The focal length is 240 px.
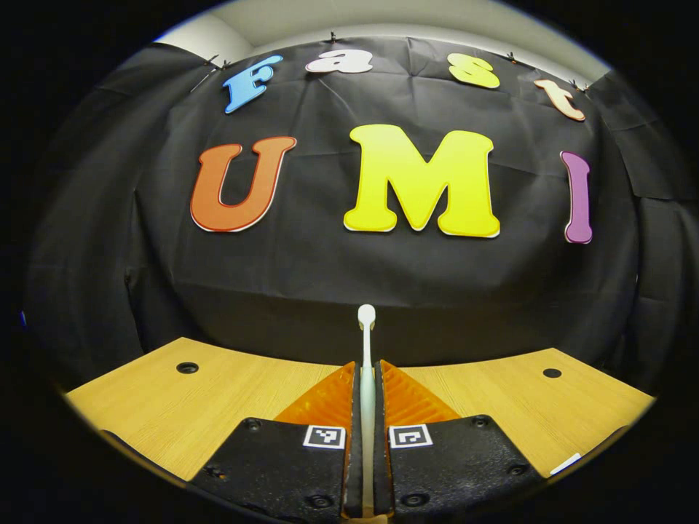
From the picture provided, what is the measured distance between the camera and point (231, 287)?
18.37 inches

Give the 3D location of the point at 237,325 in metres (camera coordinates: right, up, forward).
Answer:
(-0.262, -0.163, 0.475)

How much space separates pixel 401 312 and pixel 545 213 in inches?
17.85

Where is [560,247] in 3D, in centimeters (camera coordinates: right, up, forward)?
(52.0, 4.9, 40.1)

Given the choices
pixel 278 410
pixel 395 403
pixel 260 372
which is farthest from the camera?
pixel 260 372

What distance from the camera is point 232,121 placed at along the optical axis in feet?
1.648

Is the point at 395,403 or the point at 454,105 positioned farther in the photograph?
the point at 454,105

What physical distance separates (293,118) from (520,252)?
0.671 meters

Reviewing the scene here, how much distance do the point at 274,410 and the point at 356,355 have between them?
224 millimetres

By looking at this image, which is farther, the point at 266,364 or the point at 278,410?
the point at 266,364

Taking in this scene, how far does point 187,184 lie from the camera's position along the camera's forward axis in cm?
49.3

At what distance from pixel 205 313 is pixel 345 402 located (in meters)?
0.534

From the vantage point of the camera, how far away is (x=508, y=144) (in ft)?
1.419

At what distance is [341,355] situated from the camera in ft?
1.520

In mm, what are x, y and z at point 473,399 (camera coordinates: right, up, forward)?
(222, -286, 310)

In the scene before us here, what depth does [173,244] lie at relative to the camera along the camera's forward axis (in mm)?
483

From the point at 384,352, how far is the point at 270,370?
24.7cm

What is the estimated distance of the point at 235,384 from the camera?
342 mm

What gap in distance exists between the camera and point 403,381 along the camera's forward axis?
0.104 meters

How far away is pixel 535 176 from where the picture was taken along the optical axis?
0.416 m

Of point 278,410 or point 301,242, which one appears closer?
point 278,410

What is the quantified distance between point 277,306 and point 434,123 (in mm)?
602

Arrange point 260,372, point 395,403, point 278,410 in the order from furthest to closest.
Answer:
1. point 260,372
2. point 278,410
3. point 395,403
